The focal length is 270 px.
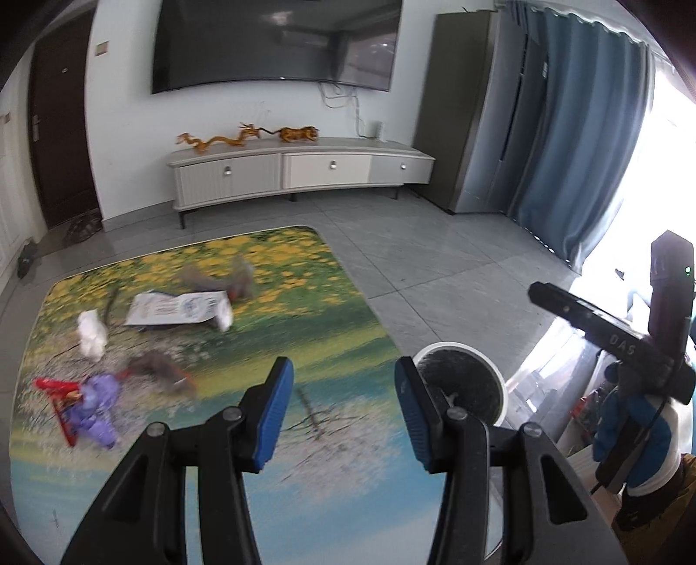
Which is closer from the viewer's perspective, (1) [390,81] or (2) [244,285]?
(2) [244,285]

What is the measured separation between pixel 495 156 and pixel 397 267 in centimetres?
135.0

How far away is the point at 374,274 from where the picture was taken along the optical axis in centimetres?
119.3

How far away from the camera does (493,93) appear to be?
121.1 centimetres

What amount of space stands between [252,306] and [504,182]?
92.81 inches

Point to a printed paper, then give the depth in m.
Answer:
[174, 309], 0.271 m

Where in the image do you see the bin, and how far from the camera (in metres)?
[461,387], 0.620 metres

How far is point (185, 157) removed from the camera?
3.594ft

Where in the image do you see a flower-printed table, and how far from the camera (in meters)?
[304, 347], 0.300 meters

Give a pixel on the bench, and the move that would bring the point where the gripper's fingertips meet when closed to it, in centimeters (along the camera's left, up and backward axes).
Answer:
(304,456), offset (3.6, -11.4, -7.7)

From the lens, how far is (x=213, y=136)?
1.27m

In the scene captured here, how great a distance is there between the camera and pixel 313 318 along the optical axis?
0.34m

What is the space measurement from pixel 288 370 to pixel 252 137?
1692 mm

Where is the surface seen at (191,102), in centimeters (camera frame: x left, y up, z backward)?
(87.5, 109.3, -104.7)

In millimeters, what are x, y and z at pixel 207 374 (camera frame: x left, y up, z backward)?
(149, -89, -254)

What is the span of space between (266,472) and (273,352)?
0.444 feet

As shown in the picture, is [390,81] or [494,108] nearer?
[494,108]

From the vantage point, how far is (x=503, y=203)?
81.10 inches

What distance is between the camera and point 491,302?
1156mm

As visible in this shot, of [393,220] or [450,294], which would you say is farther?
[393,220]

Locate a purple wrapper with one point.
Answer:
(98, 404)

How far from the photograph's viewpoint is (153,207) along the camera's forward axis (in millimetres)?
1345
